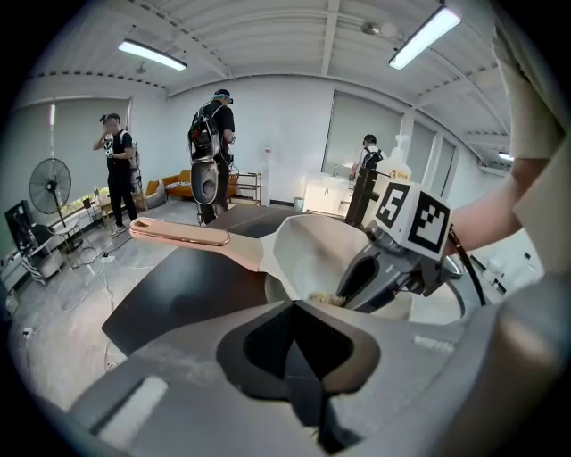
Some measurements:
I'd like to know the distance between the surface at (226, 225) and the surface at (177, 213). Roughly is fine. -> approx. 2.5 meters
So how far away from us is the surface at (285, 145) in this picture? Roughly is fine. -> approx. 2.3 meters
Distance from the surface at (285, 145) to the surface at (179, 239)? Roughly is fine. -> approx. 2.7 meters
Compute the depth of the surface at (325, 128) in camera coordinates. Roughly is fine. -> approx. 2.1 meters
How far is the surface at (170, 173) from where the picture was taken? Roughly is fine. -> approx. 2.8 meters
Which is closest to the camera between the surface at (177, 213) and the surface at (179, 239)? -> the surface at (179, 239)
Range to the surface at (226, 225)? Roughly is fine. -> approx. 0.3 meters
